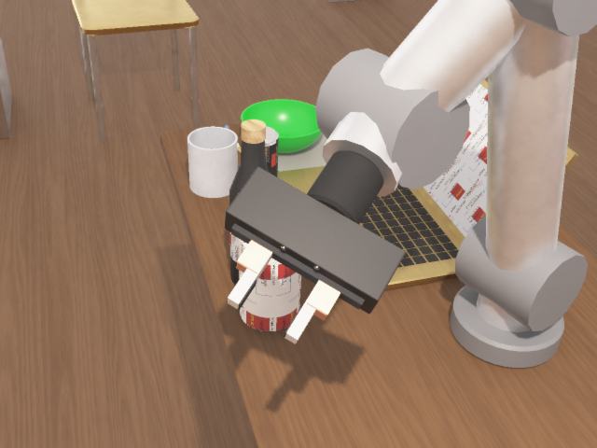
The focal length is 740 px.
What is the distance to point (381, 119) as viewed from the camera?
682 millimetres

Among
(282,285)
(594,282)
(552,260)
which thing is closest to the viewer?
(552,260)

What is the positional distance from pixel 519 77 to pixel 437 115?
0.261ft

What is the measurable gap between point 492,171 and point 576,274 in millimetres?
190

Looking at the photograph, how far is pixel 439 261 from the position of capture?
1045mm

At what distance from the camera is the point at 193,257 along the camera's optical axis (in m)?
2.352

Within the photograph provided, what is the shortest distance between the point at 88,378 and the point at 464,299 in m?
1.260

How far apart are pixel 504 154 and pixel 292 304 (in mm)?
323

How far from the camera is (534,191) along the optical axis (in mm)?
759

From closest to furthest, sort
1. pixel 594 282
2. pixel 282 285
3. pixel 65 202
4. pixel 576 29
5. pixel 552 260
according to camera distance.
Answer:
pixel 576 29 → pixel 552 260 → pixel 282 285 → pixel 594 282 → pixel 65 202

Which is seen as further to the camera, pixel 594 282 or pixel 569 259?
pixel 594 282

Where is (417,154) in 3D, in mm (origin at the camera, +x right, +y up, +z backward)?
(112, 66, -700)

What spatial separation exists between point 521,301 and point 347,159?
11.65 inches

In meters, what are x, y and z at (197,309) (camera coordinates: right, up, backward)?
(-0.293, -0.247, -2.148)

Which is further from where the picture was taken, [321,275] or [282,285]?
[282,285]

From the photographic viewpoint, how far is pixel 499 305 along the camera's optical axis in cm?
88.1

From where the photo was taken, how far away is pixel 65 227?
2459mm

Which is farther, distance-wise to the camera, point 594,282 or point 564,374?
point 594,282

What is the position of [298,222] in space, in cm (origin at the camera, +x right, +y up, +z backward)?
(0.0, 0.1, -65.9)

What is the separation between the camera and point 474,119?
114.8 cm

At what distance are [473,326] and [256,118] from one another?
622 mm

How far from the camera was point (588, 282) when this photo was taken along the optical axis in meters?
1.042

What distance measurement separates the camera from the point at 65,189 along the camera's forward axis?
2.654 metres
